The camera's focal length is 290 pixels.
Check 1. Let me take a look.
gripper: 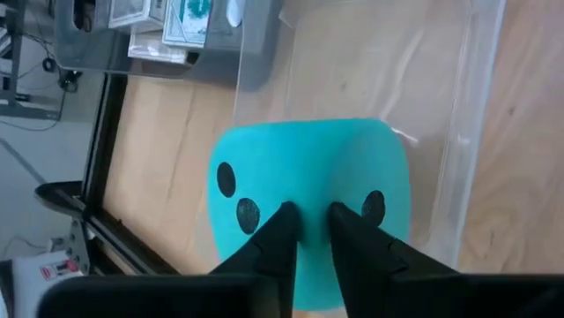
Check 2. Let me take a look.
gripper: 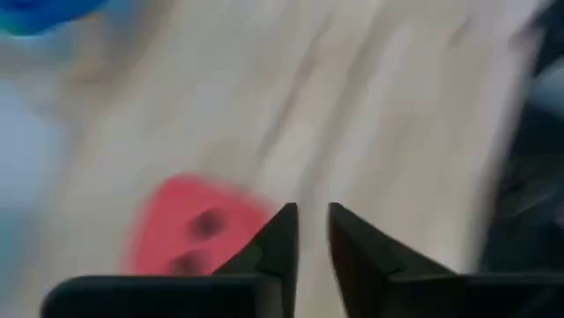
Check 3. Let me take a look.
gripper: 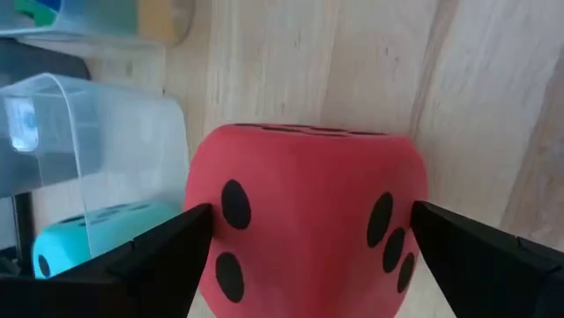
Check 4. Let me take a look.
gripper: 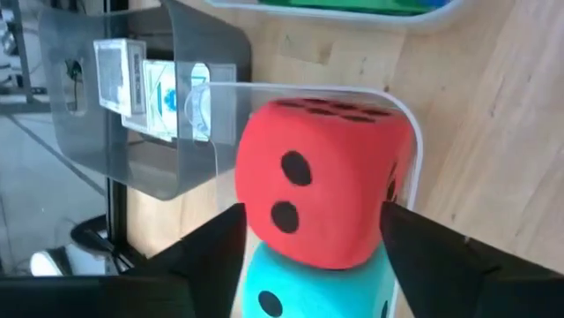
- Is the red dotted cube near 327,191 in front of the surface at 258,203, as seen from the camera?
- Yes
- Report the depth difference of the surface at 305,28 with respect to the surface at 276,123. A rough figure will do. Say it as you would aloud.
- Seven centimetres
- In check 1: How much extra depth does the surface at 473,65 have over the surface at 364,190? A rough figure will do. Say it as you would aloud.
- Five centimetres
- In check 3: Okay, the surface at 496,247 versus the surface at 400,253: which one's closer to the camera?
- The surface at 496,247
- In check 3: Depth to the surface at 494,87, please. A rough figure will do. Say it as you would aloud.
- Twelve centimetres
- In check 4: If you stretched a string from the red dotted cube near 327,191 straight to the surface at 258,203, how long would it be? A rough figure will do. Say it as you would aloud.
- Four centimetres
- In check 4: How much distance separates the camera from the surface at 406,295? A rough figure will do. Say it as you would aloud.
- Nine centimetres
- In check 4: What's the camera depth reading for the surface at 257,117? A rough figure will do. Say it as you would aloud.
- Fifteen centimetres
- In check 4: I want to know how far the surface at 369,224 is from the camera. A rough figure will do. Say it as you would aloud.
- Thirteen centimetres
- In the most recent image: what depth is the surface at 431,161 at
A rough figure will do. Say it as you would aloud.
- Eighteen centimetres
